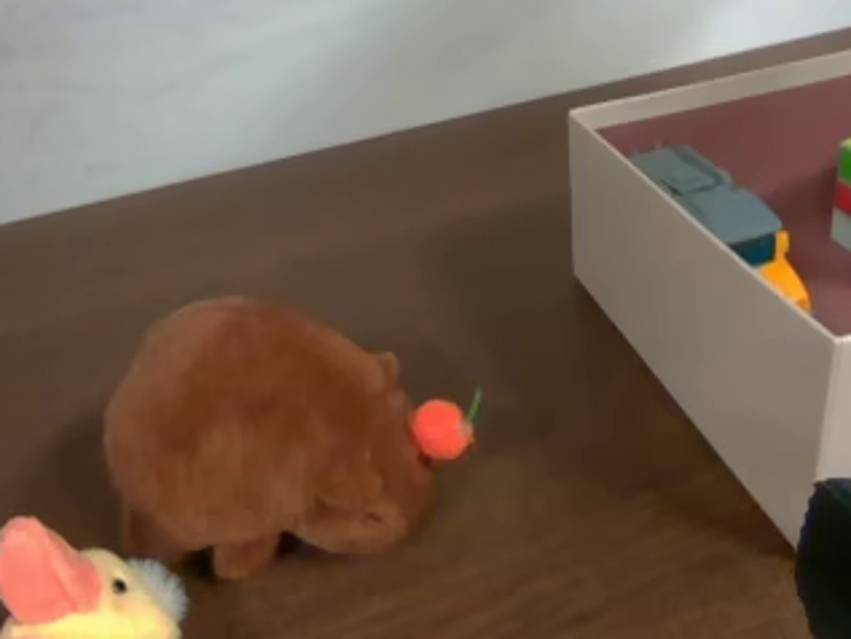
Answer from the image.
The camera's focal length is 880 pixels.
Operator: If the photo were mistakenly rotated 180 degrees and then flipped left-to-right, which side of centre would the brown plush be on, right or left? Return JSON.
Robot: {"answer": "left"}
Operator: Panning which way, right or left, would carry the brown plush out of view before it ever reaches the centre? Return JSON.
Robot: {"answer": "right"}
